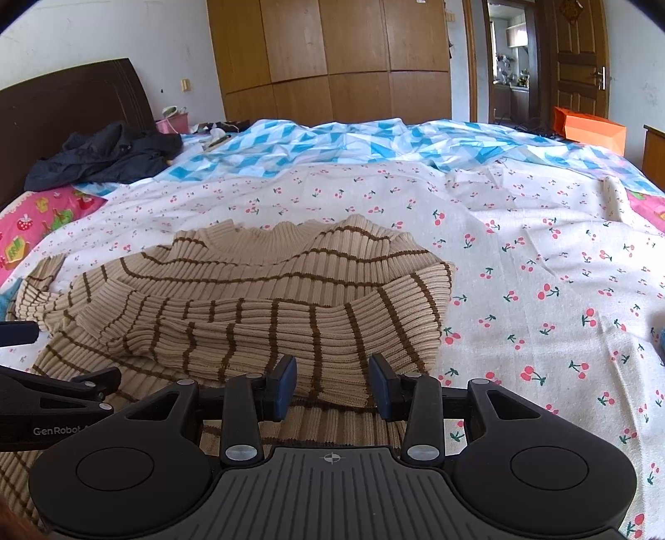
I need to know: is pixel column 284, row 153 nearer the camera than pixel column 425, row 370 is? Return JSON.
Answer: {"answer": false}
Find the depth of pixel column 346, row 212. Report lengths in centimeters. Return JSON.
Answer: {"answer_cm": 36.4}
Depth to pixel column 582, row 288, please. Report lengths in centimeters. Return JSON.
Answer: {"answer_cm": 19.7}
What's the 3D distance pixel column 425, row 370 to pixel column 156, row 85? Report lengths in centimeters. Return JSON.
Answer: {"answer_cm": 192.5}
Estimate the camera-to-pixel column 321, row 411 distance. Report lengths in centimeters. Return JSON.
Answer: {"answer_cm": 15.9}
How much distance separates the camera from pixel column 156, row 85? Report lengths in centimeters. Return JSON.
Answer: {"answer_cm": 126.6}
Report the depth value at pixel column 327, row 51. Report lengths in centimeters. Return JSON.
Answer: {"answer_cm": 162.9}
